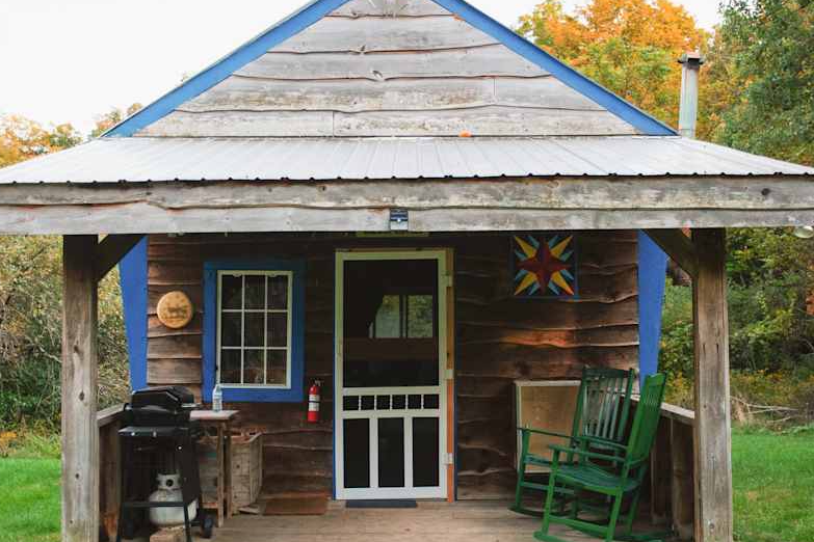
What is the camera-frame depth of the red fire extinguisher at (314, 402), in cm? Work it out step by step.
Edge pixels: (314, 381), (313, 423)
Real size across the line of sight ≈ 30.4 cm
Size in pixels = √((314 − 313)² + (423 − 381)²) = 42 px
Focal length ≈ 1030 px
Depth = focal length × real size / size in pixels = 1030 × 30.4 / 42 = 745.5 cm
